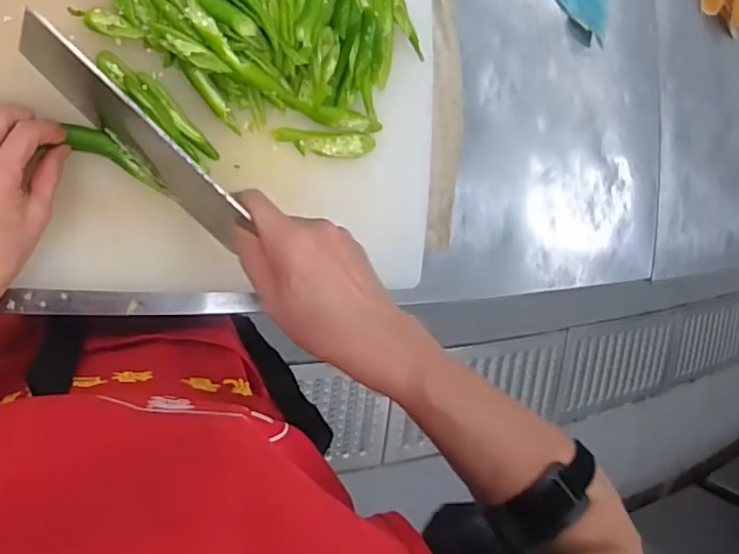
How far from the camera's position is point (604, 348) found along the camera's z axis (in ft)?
6.450

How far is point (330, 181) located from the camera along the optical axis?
0.478 m

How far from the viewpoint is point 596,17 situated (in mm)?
603

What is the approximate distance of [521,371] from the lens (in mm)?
1809

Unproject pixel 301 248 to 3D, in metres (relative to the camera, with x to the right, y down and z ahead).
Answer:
(-0.038, -0.016, 0.351)

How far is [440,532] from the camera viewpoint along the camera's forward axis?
0.351 metres

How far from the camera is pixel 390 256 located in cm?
52.0

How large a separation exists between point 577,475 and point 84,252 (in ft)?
1.169

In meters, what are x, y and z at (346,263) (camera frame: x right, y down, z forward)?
(-0.013, -0.008, 0.358)

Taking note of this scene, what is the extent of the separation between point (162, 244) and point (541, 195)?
0.378 metres

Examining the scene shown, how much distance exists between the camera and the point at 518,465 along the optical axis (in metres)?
0.344

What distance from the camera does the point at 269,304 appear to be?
35.6 centimetres

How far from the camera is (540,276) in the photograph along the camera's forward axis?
640 millimetres

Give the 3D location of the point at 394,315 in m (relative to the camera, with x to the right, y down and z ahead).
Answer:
(0.014, 0.022, 0.353)
